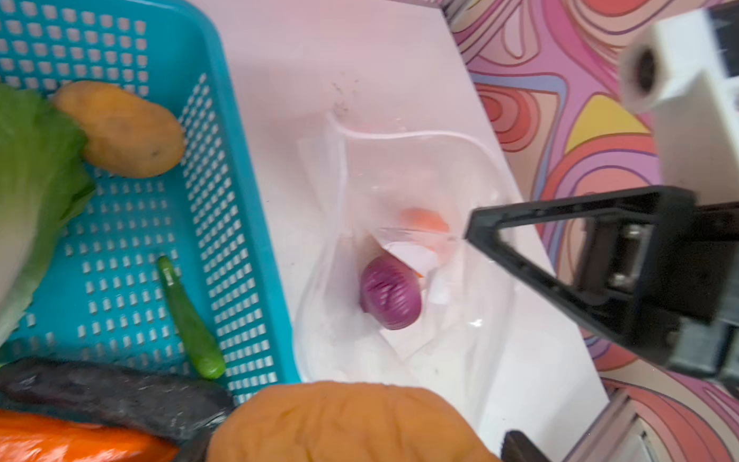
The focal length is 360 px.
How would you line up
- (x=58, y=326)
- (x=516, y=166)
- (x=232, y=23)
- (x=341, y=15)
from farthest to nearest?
1. (x=516, y=166)
2. (x=341, y=15)
3. (x=232, y=23)
4. (x=58, y=326)

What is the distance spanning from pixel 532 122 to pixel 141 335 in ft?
2.184

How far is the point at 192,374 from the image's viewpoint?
28.4 cm

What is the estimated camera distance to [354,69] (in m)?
0.515

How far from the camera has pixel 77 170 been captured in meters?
0.261

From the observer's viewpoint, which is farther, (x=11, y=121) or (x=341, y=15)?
(x=341, y=15)

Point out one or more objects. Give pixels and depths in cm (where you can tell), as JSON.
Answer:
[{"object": "carrot", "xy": [32, 447], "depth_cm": 20.0}, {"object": "tan potato", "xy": [123, 131], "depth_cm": 26.8}, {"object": "dark cucumber", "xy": [109, 397], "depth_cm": 22.7}, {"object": "zip-top bag", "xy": [423, 160]}]

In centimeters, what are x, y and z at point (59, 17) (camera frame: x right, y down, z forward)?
(-21.6, -13.8, 24.7)

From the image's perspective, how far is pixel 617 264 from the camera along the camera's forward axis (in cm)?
16.4

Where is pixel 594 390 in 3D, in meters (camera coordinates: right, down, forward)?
(0.359, 0.239, 0.567)

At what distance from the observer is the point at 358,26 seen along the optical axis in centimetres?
55.1

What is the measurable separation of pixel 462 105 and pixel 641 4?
0.842 feet

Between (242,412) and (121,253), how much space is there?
0.901ft

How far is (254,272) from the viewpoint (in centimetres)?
24.7

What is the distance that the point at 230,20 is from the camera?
1.415 ft

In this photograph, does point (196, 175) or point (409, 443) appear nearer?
point (409, 443)

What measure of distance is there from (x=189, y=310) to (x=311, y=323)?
4.59 inches

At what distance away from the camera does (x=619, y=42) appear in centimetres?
54.5
